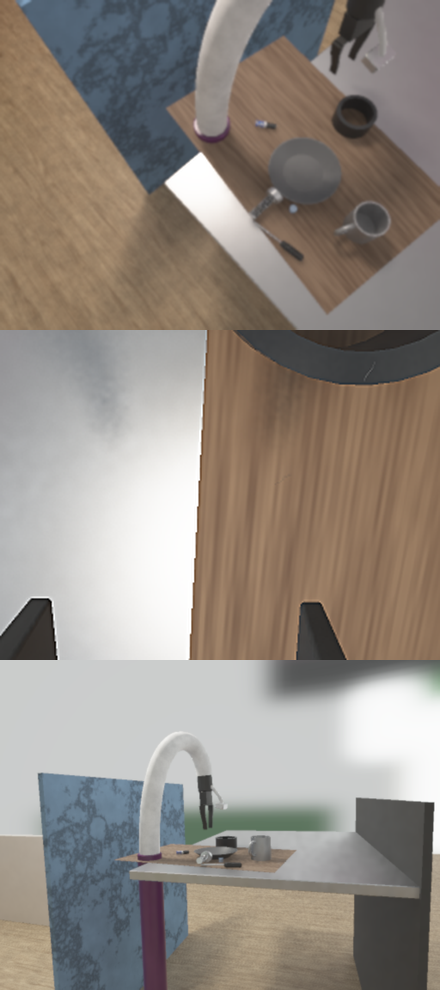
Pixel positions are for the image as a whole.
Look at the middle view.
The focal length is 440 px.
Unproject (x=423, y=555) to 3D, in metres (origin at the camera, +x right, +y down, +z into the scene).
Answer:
(0.086, 0.025, 0.187)

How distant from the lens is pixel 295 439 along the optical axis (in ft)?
0.563

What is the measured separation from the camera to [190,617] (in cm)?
20.0

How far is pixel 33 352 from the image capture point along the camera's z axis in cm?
16.3

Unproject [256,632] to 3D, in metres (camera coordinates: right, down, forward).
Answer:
(0.016, 0.060, 0.202)

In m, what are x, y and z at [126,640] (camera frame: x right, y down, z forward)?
(-0.042, 0.064, 0.205)

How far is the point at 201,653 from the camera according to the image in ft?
0.676

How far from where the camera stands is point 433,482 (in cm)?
17.6

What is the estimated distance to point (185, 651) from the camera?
0.678ft

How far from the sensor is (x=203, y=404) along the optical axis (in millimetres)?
168

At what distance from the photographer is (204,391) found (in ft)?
0.545

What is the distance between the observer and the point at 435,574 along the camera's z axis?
190 millimetres
